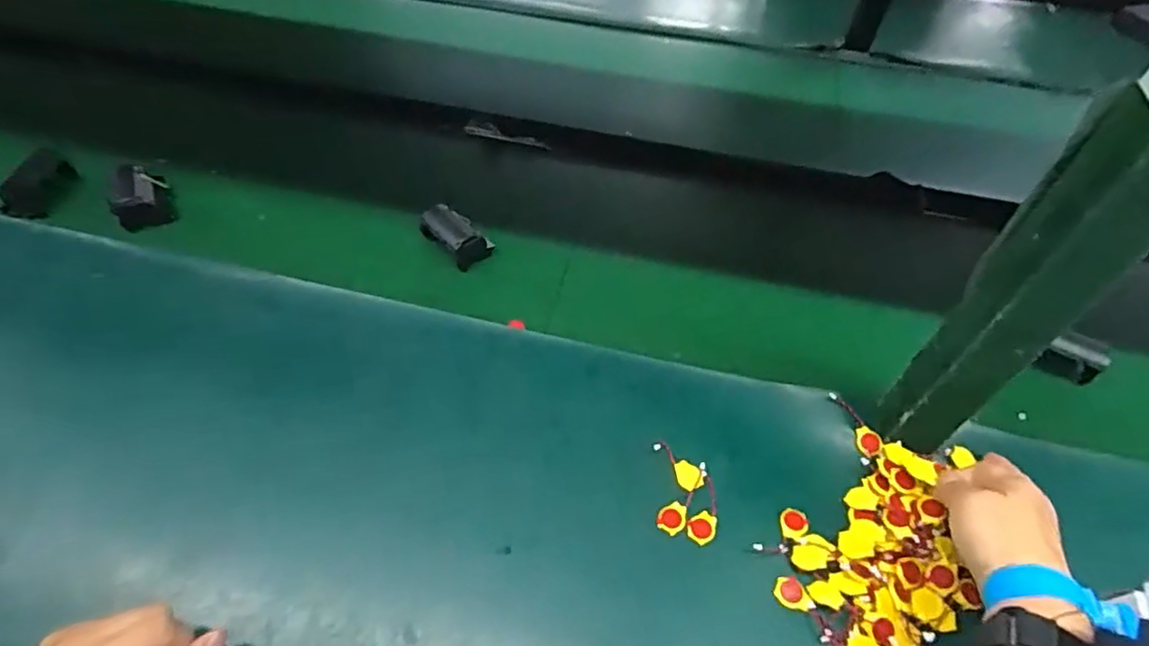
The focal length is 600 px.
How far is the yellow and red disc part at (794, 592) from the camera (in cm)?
42.3
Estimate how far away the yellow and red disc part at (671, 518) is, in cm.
45.6
